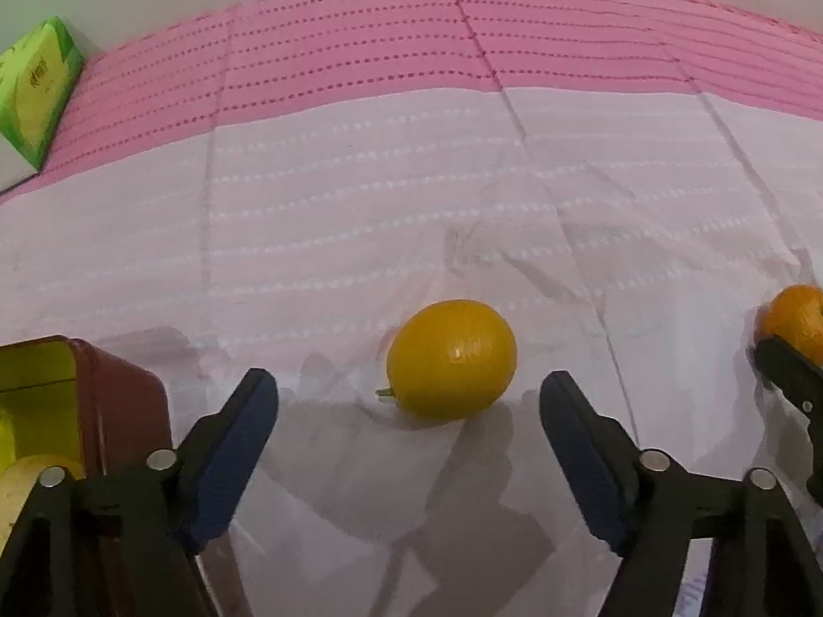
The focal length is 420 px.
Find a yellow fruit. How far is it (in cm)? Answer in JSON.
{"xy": [452, 359], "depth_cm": 11.0}
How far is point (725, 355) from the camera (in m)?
0.13
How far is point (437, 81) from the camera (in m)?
0.20
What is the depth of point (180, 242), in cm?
16.4
